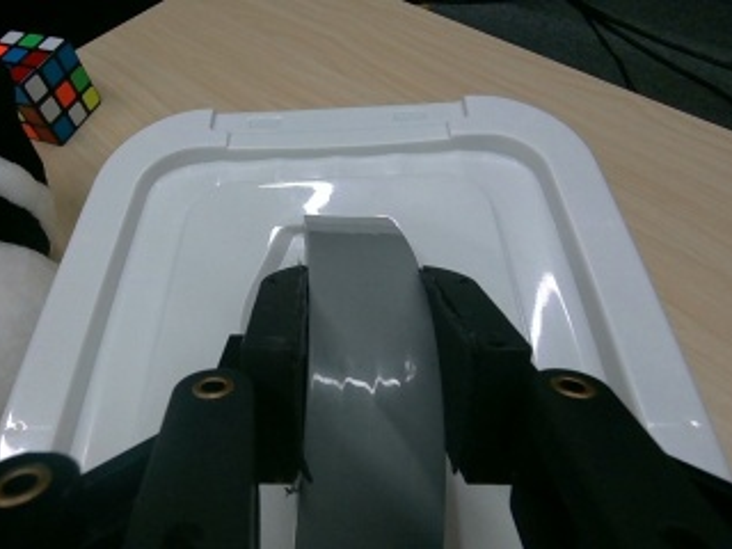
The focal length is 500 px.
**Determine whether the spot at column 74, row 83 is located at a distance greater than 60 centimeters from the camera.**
no

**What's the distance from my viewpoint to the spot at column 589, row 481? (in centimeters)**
Estimated at 5.6 centimeters.

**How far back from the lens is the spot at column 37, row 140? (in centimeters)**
It's 36.7 centimeters away.

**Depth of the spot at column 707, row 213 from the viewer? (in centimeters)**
Approximately 32.5 centimeters.

